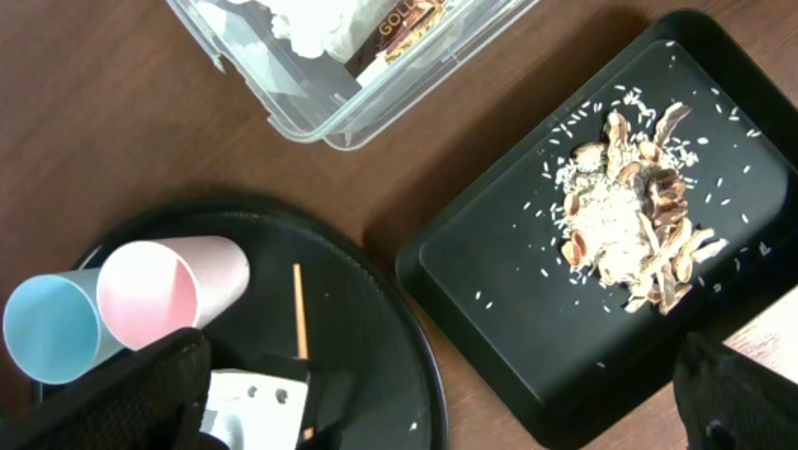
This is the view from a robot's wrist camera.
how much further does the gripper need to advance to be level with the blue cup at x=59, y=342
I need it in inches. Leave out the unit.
7.6
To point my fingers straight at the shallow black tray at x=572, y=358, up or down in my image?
down
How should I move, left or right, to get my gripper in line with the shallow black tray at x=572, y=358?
right
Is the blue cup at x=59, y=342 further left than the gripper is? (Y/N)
Y.
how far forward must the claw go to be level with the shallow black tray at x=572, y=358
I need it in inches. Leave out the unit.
8.1
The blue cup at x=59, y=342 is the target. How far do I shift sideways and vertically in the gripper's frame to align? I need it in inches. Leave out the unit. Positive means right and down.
[-10.7, 7.1]
